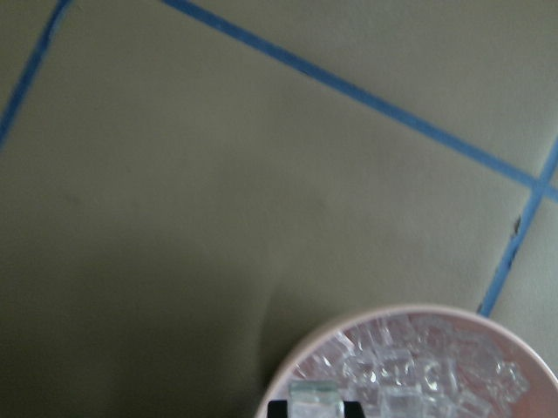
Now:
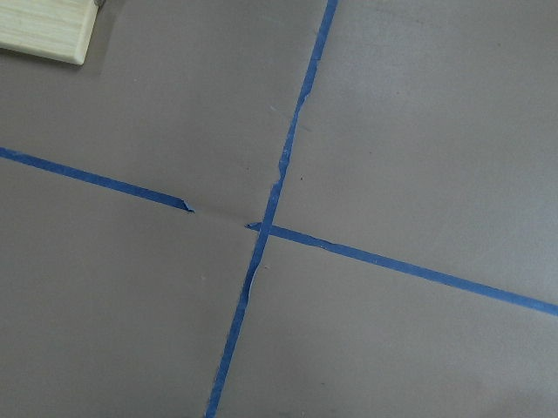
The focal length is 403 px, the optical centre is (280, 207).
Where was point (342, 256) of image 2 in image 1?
[182, 17]
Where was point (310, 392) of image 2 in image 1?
[112, 176]
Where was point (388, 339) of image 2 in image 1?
[221, 128]
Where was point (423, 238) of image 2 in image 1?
[286, 14]
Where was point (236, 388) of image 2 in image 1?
[19, 155]
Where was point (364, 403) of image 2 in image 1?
[177, 201]
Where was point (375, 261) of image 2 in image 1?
[222, 31]
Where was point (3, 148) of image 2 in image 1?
out of view
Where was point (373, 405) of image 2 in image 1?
[188, 205]
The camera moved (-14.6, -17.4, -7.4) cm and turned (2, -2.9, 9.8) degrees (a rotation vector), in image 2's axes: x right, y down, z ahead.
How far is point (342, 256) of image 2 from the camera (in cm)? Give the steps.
In image 1: (182, 17)
Lens distortion: small
With the camera's turn undone = (182, 17) rotated by (-2, 2.9, -9.8) degrees = (176, 53)
Parallax in y = 53 − 256 = -203 px
Pixels from centre = 53 − 207 = -154 px
Depth = (focal length × move down − pixels from centre × move ahead) ÷ parallax = (403 × (-17.4) − (-154) × (-7.4)) ÷ (-203) = (-7012.2 − 1139.6) ÷ (-203) = -8151.8 ÷ (-203) = 40.2 cm
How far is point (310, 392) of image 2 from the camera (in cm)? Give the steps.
In image 1: (112, 176)
Lens distortion: small
With the camera's turn undone = (112, 176) rotated by (-2, 2.9, -9.8) degrees = (134, 217)
Parallax in x = 134 − 310 = -176 px
Pixels from centre = 134 − 280 = -146 px
Depth = (focal length × move right − pixels from centre × move ahead) ÷ parallax = (403 × (-14.6) − (-146) × (-7.4)) ÷ (-176) = (-5883.8 − 1080.4) ÷ (-176) = -6964.2 ÷ (-176) = 39.6 cm
